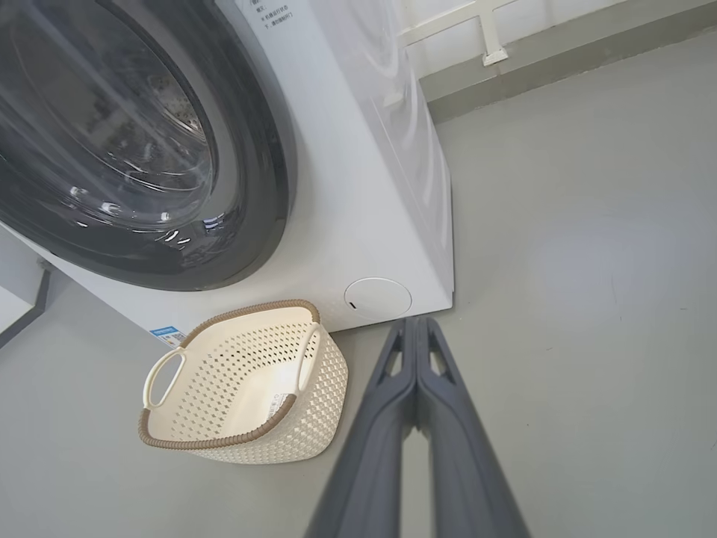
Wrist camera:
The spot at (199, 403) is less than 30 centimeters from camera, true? no
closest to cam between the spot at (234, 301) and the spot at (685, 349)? Going with the spot at (685, 349).
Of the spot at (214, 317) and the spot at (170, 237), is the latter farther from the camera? no
